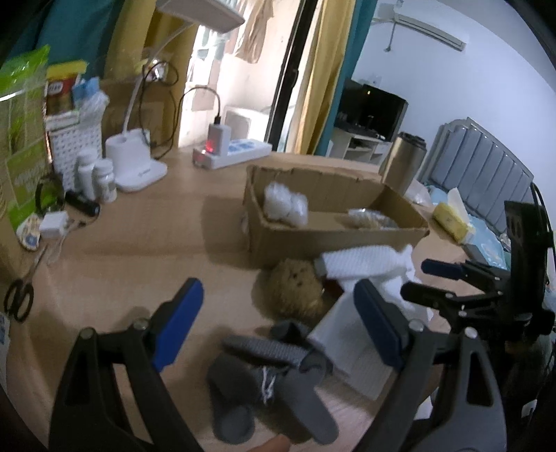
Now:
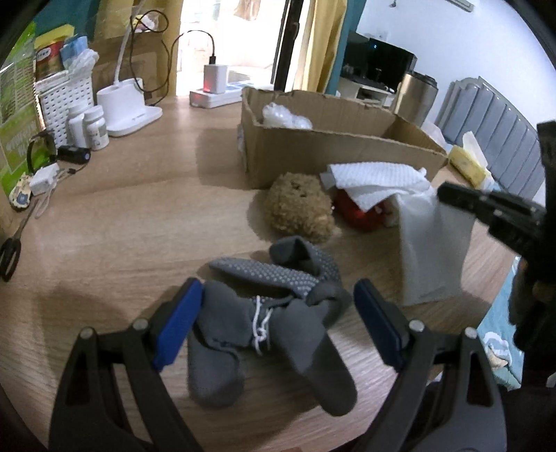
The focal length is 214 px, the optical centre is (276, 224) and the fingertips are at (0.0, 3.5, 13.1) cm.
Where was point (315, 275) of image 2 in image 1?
[305, 348]
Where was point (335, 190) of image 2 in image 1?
[326, 279]
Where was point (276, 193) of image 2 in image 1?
[277, 281]
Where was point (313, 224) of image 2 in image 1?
[306, 310]
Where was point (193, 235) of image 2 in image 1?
[206, 312]
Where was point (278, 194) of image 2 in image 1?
[278, 282]
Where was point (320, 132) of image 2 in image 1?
[315, 231]
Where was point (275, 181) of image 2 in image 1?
[276, 267]
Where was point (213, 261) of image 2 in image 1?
[224, 339]
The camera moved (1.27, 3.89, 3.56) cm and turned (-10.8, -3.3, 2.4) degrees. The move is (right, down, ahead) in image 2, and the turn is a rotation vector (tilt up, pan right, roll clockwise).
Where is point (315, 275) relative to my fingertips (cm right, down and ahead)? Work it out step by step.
In image 1: (305, 348)
Lens distortion: too large to triangulate
Depth by eye: about 12.5 cm
Right of the camera = (x - centre x) * depth / focal length = (315 - 276) * 12.5 / 214 = 2.3 cm
Down from the camera = (y - centre y) * depth / focal length = (275 - 224) * 12.5 / 214 = 3.0 cm
Offset = (right, down, depth) - fingertips = (2.3, 3.0, 12.5) - (0.0, 3.5, 13.1) = (2.3, -0.5, -0.6) cm
Between the fingers? maybe
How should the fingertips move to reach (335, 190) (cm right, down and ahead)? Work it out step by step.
In image 1: (326, 279)
Lens distortion: too large to triangulate
Depth by eye: about 16.7 cm
Right of the camera: about 4.8 cm
Down from the camera: about -2.8 cm
Offset = (right, down, depth) - fingertips = (4.8, -2.8, 16.7) - (0.0, 3.5, 13.1) = (4.8, -6.3, 3.6) cm
Between the fingers? no
